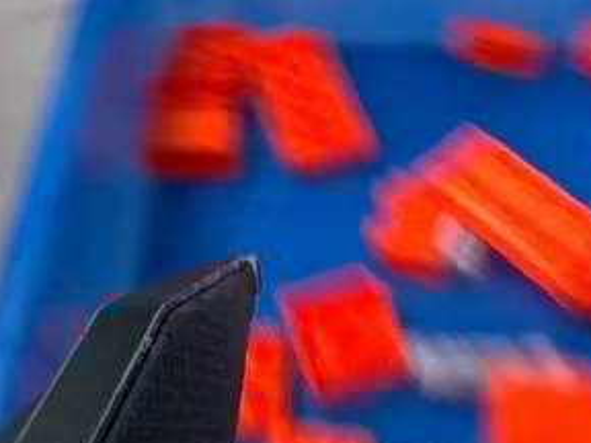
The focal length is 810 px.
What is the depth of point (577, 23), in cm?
30.7
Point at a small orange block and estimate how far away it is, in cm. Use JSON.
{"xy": [339, 314], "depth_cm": 23.6}
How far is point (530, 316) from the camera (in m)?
0.24
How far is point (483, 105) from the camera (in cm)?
29.5
